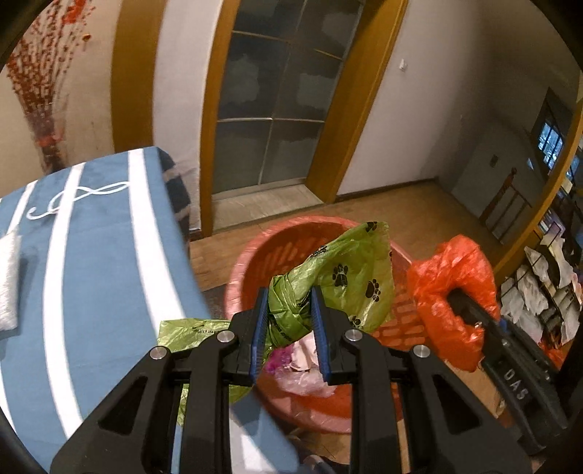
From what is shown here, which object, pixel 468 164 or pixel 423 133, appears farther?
pixel 468 164

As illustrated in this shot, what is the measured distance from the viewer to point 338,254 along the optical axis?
0.439 ft

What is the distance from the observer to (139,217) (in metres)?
0.234

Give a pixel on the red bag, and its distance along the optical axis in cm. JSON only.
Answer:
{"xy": [452, 277], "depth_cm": 12.4}

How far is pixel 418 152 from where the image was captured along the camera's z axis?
6.973 feet

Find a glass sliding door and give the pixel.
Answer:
(270,109)

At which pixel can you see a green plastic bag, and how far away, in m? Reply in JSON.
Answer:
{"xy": [343, 270], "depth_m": 0.139}

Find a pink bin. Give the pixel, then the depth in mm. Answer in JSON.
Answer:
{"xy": [255, 255], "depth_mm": 255}

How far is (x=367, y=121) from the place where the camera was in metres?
1.339

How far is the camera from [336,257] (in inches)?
5.23

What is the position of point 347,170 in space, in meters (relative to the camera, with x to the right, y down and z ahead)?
(0.421, -0.493, 1.603)

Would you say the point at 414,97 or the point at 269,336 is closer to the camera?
the point at 269,336

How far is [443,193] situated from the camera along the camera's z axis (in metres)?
3.009

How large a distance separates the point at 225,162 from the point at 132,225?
1.200 meters

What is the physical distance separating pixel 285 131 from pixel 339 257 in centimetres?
145.5

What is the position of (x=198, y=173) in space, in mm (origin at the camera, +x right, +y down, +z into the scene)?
(-421, -284, 930)

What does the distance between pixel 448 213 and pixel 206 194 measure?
9.514 feet

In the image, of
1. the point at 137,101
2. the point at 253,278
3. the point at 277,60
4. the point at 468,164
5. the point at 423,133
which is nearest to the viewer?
the point at 253,278

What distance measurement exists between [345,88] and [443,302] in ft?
5.111

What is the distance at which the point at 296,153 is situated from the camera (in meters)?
1.589

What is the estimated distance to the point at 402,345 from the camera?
0.286m
